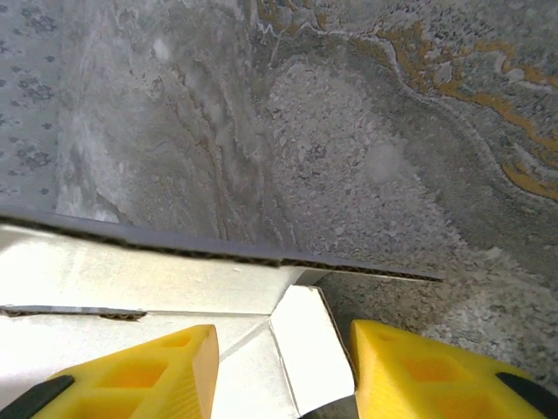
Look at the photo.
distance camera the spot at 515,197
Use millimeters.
roughly 78 millimeters

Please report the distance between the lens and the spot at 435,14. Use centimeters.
roughly 9.2 centimeters

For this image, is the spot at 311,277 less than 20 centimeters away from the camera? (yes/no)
yes

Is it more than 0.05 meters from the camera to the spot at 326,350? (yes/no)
yes

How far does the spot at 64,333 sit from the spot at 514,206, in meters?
roughly 0.125 meters

